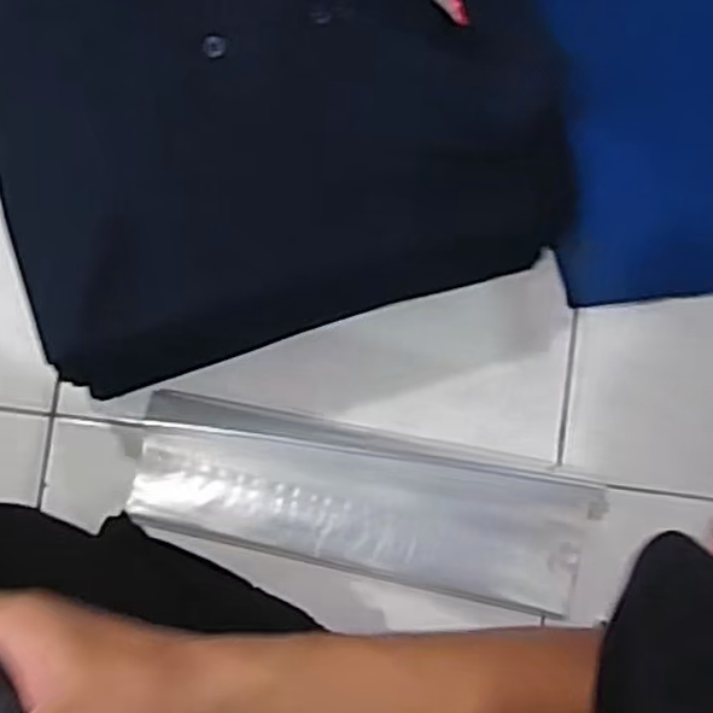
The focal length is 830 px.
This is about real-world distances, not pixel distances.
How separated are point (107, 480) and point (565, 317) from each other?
1.262 ft

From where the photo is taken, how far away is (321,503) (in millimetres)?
632

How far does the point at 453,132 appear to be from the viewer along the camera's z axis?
597 mm

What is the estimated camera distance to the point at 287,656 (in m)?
0.348

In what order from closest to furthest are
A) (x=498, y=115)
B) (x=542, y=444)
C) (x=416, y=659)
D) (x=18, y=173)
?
(x=416, y=659) → (x=18, y=173) → (x=498, y=115) → (x=542, y=444)

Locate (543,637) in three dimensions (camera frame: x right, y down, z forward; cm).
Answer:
(8.7, 13.2, 37.0)

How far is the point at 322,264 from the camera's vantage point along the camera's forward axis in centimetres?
62.1

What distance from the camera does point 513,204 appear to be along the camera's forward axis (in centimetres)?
62.2

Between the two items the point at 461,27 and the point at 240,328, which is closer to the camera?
the point at 461,27

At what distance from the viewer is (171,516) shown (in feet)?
1.999

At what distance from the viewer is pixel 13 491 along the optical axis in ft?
2.032

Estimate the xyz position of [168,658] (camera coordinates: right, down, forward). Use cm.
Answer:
(-7.7, 12.4, 32.3)

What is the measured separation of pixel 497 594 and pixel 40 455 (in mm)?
370

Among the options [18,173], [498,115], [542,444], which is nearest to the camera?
[18,173]

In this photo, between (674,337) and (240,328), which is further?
(674,337)

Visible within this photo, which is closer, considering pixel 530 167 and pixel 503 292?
pixel 530 167

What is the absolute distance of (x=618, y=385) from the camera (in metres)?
0.672

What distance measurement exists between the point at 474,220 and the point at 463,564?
26.0cm

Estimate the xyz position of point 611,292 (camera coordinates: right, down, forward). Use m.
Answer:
(0.211, -0.048, 0.700)

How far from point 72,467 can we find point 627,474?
0.436m

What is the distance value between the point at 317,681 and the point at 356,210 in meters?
0.358

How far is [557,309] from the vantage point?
68.3 cm

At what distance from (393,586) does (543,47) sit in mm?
398
